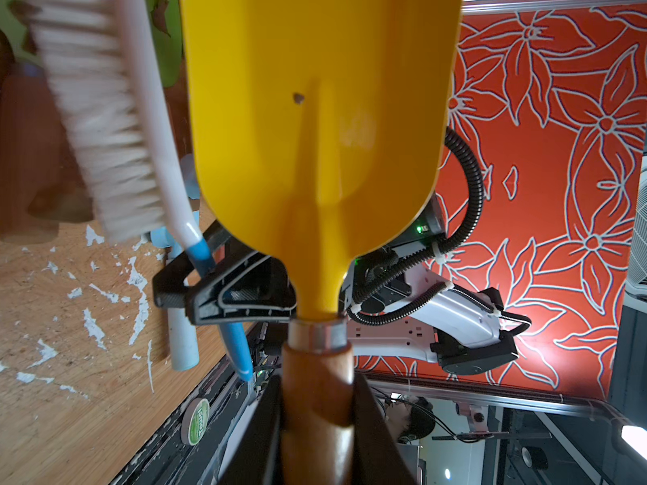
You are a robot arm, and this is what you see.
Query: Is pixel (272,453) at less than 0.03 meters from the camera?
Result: No.
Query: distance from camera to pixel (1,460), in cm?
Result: 14.5 centimeters or so.
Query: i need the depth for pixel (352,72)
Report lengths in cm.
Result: The depth is 7.5 centimeters.
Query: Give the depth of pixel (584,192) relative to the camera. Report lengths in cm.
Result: Estimated at 74.4 centimeters.
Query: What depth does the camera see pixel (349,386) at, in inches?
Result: Roughly 3.1 inches from the viewpoint.
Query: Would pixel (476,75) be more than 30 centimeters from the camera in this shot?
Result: Yes.
